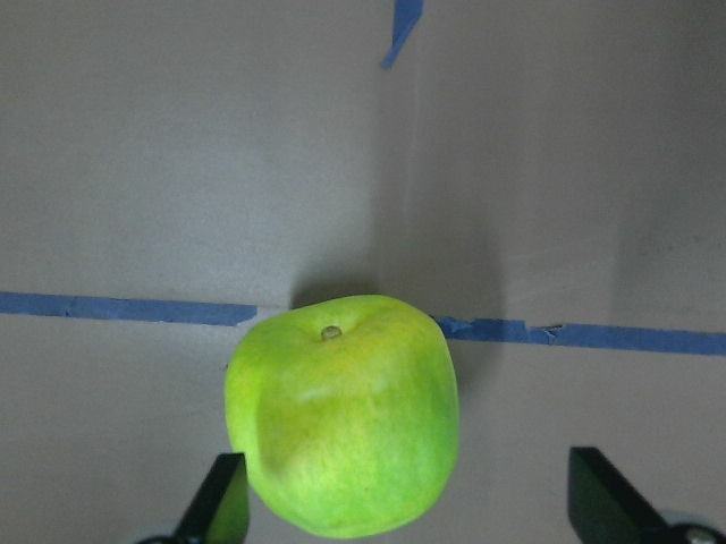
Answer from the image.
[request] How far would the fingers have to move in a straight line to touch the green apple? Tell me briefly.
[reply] Close to 1.1 inches.
